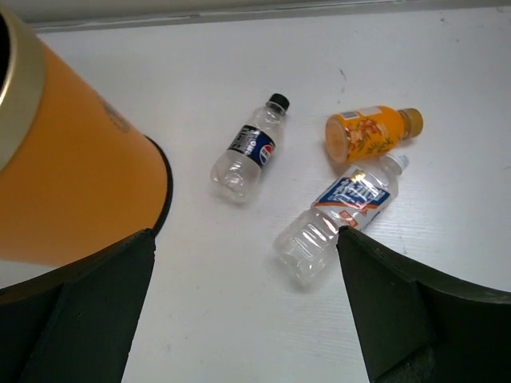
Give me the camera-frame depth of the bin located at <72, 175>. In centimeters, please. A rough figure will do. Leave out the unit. 29
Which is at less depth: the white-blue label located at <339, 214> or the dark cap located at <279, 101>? white-blue label
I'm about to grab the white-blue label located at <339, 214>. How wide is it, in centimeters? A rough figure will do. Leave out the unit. 6
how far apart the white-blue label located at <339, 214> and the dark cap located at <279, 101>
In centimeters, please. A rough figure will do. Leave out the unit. 19
